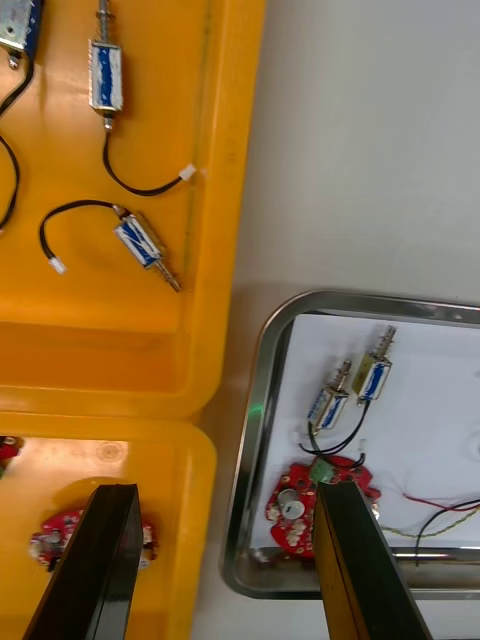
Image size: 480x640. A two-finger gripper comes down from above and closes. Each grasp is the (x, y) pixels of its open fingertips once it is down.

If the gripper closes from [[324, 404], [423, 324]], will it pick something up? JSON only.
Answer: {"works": false, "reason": "blocked"}

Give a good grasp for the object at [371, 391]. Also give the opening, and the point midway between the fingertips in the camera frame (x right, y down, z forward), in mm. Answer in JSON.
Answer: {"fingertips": [[350, 356], [396, 371]], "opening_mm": 39, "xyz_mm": [101, 38, 275]}

